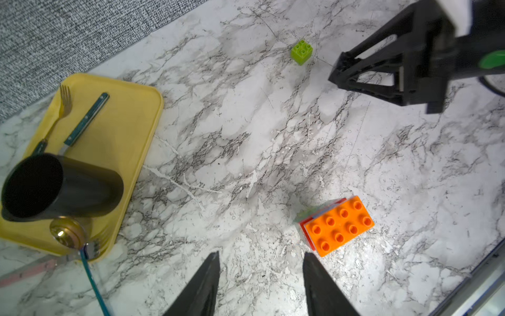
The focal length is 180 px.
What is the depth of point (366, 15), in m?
0.381
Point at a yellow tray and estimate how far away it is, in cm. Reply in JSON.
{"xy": [122, 114], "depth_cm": 33.0}
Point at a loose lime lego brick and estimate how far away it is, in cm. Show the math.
Location: (302, 52)
Edge pixels: (294, 45), (309, 58)
Apparent size = sqrt((309 - 294)^2 + (58 - 45)^2) = 20 px
Real size: about 3.7 cm
Distance from the camera = focal length * real size / apparent size = 180 * 3.7 / 20 = 33.3 cm
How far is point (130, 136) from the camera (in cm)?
32.3
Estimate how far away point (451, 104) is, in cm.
33.4
